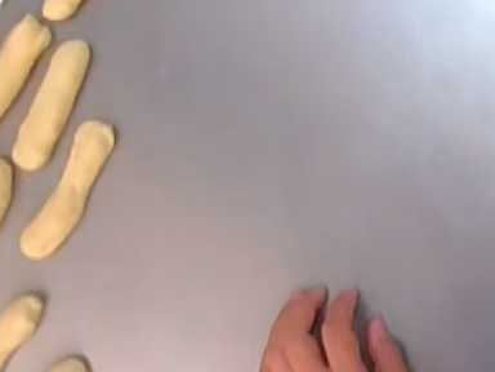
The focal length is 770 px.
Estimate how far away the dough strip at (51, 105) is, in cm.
63.9
